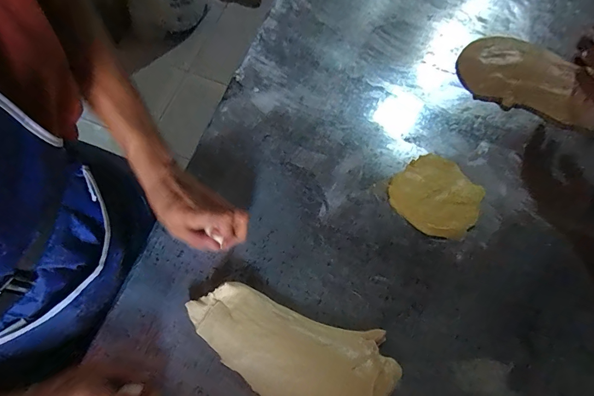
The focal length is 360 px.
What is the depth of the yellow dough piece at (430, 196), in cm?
48.2
